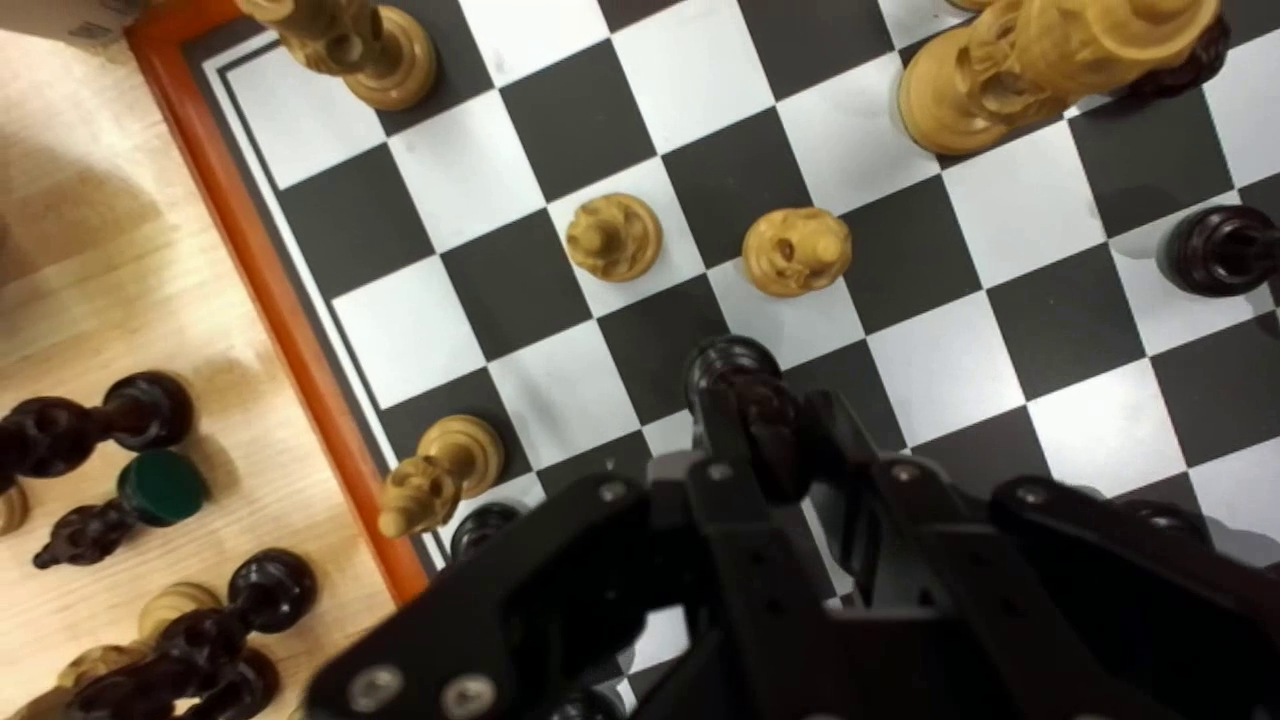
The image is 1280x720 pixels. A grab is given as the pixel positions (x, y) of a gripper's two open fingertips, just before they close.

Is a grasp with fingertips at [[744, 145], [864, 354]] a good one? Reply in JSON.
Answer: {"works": true}

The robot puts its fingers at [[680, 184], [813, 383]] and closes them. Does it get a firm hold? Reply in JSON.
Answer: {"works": false, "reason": "slips"}

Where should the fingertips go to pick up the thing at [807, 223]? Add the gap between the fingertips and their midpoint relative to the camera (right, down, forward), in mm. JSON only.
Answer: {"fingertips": [[793, 168], [815, 327]], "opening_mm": 43, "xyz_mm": [44, -30, 198]}

